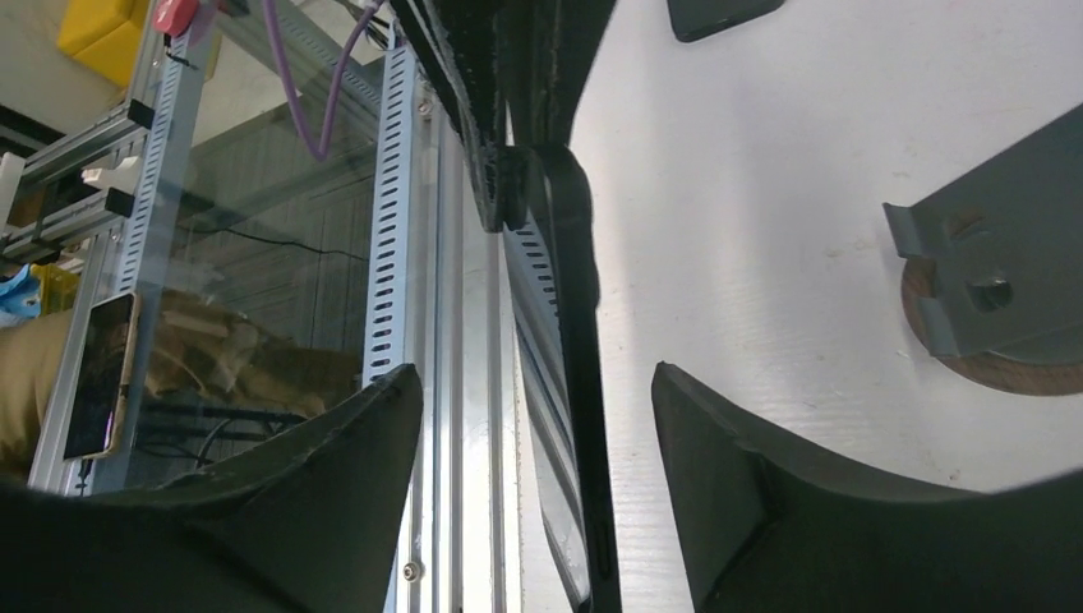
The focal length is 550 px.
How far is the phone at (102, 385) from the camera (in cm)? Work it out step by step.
Real span ≈ 16.3 cm
Opposite edges: (90, 458), (118, 297)
Apparent span = √((118 − 90)² + (458 − 297)²) = 163 px
Distance = focal length × real span ÷ apparent span = 550 × 16.3 ÷ 163 = 55.0 cm
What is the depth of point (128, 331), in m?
0.543
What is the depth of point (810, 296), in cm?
28.4
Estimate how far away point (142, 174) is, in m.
0.652
